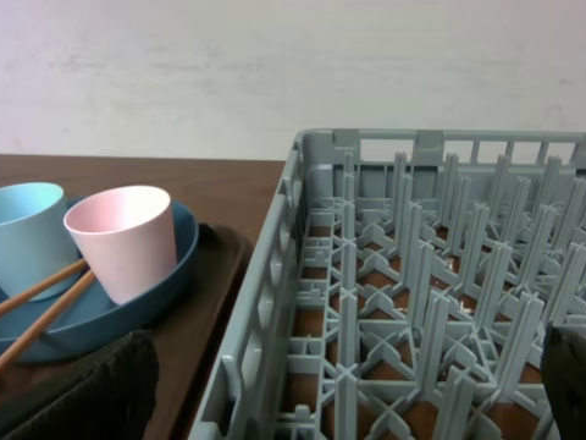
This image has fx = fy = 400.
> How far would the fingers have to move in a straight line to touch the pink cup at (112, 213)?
304 mm
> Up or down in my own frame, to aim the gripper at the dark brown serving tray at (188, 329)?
down
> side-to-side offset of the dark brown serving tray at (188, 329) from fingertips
122 mm to the left
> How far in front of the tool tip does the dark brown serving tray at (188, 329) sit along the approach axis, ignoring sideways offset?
176 mm
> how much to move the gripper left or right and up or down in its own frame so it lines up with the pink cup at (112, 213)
192 mm to the left, 62 mm down
